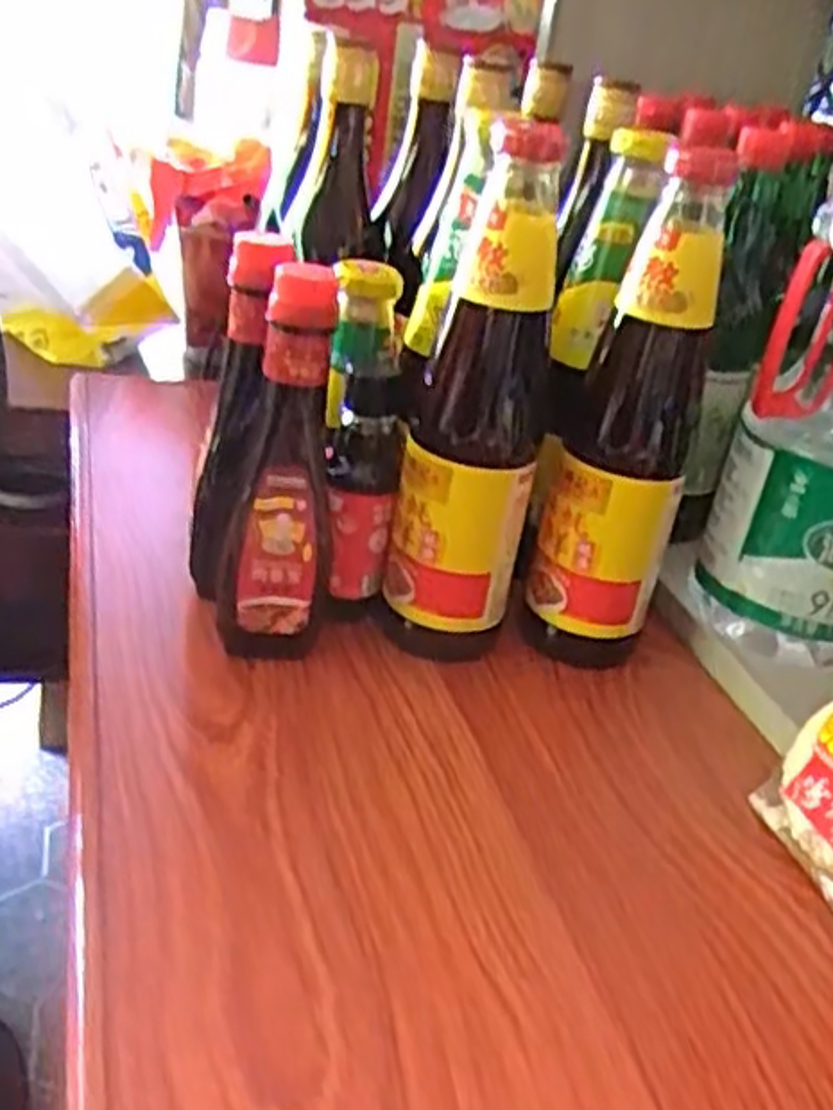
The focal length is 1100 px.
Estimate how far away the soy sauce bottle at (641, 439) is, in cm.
58.7
